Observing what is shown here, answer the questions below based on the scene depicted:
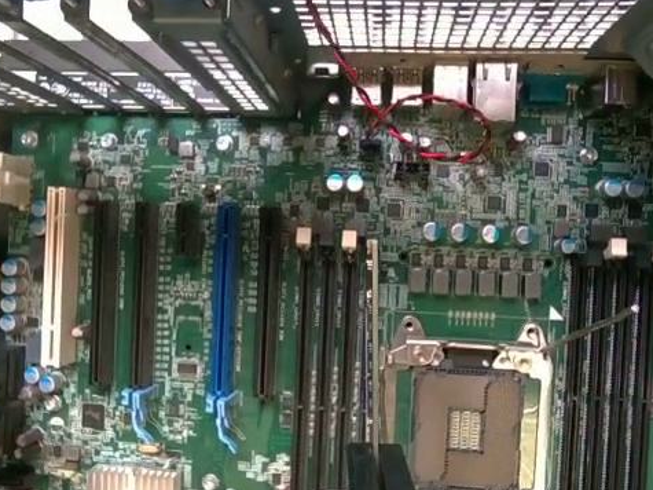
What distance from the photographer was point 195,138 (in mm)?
266

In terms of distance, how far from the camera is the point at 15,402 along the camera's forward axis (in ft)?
0.861

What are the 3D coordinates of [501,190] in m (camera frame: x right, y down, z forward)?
(0.081, -0.025, 0.251)

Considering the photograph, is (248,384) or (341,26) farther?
(248,384)

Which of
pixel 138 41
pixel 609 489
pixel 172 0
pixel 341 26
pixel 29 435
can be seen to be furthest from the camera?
pixel 29 435

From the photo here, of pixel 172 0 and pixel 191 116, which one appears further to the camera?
pixel 191 116

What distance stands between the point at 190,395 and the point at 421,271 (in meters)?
0.127

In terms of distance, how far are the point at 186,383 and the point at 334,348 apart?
76mm

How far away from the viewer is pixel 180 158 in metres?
0.267

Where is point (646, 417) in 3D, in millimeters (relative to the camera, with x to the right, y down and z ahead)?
(145, 78, 238)

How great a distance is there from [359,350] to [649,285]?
0.135 meters

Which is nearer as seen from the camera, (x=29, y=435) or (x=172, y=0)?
(x=172, y=0)

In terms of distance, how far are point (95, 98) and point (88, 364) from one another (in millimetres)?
129

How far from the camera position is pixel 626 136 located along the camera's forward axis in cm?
24.5

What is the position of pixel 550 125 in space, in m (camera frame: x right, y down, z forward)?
(0.103, -0.055, 0.249)

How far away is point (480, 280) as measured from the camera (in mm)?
245

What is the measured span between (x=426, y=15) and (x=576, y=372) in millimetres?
168

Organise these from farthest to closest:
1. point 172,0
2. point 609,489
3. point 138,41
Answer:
point 609,489
point 138,41
point 172,0

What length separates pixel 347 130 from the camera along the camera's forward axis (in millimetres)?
246

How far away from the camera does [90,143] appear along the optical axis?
0.890 feet

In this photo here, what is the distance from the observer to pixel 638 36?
0.623 feet

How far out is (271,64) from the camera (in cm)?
20.9

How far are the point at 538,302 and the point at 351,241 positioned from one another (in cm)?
9.2
